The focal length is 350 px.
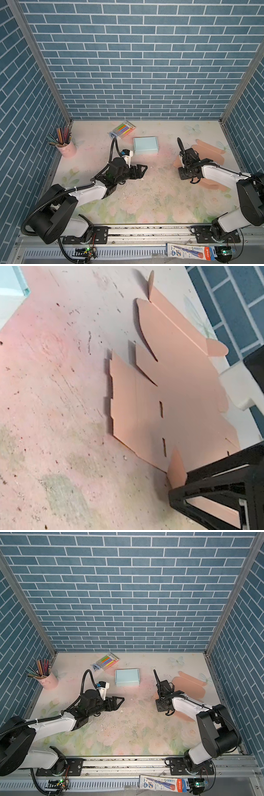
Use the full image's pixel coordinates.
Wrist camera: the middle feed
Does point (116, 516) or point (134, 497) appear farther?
point (134, 497)

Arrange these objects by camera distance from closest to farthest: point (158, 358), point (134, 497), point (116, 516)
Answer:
point (116, 516) → point (134, 497) → point (158, 358)

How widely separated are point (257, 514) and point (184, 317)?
1.243 feet

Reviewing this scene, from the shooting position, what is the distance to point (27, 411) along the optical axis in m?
0.251

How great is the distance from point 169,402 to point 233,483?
0.160 meters

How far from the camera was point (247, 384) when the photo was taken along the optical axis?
27.3cm

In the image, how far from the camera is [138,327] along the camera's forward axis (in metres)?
0.455

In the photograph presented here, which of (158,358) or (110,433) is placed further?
(158,358)

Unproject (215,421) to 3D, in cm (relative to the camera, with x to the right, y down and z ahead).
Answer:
(10.6, 3.4, 52.1)

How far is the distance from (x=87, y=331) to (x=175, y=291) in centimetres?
29.6

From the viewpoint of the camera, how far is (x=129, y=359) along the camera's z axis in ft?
1.327

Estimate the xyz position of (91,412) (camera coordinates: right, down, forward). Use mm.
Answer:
(-39, 14, 311)

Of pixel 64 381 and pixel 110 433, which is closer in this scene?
pixel 64 381

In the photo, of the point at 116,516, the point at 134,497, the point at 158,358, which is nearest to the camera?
the point at 116,516

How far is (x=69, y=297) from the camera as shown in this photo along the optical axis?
360 mm

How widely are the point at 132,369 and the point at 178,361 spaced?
12.6cm

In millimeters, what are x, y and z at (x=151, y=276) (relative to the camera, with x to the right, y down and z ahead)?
(20, -158, 532)

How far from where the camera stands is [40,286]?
0.327m

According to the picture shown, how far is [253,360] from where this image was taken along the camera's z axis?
0.270 metres

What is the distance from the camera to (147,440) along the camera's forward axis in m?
0.365

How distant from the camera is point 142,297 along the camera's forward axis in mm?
499

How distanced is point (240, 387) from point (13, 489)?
0.568 feet

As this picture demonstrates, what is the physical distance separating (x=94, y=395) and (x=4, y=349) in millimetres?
97
